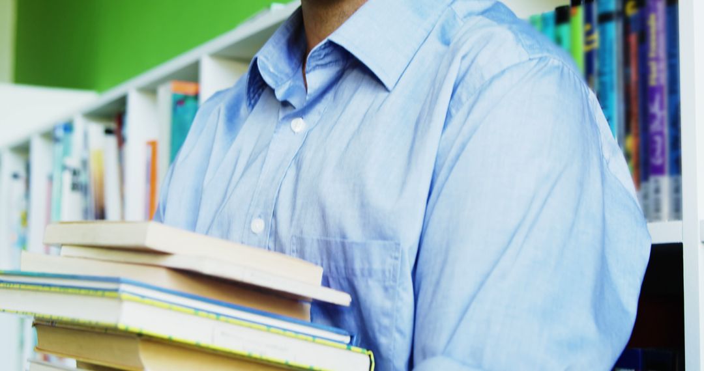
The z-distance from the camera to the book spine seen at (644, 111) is 1.27 m.
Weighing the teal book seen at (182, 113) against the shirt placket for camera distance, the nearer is the shirt placket.
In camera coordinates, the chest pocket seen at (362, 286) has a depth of 1.17 m.
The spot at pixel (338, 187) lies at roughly 1.21 m from the camera.
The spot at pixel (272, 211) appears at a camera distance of 1.27 m.
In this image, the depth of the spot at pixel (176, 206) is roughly 1.48 m.
